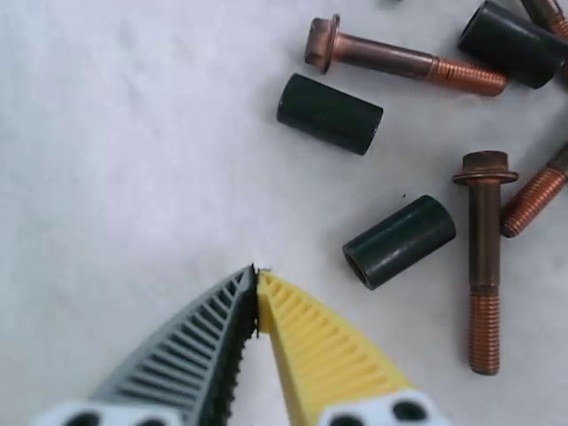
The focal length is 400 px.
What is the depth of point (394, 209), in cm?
15.4
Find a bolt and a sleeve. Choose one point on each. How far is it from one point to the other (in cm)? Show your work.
Bolt: pixel (484, 257), depth ≈ 13.9 cm
Sleeve: pixel (399, 242), depth ≈ 13.7 cm
Difference across the image ≈ 3.0 cm
Depth difference = 13.9 − 13.7 = 0.2 cm
Distance = √(difference across the image² + depth difference²) = √(3.0² + 0.2²) = 3.0 cm
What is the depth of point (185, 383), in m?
0.088
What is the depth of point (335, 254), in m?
0.155
